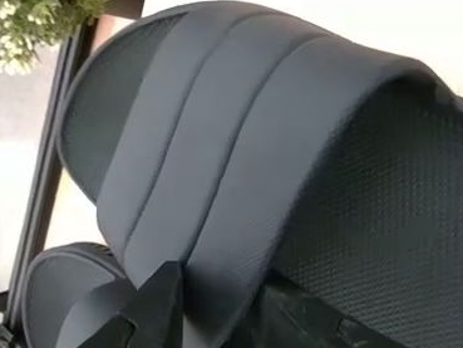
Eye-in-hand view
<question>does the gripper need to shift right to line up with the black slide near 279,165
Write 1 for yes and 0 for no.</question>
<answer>1</answer>
